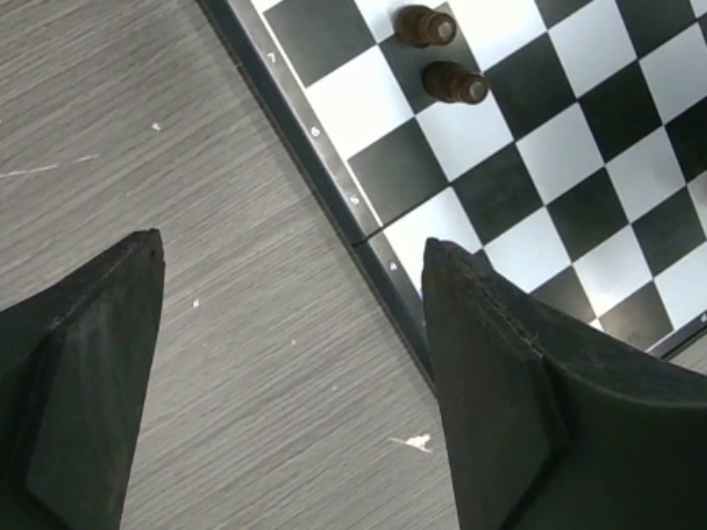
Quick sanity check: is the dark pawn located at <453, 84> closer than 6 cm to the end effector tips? no
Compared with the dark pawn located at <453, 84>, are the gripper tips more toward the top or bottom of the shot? bottom
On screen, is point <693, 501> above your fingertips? no
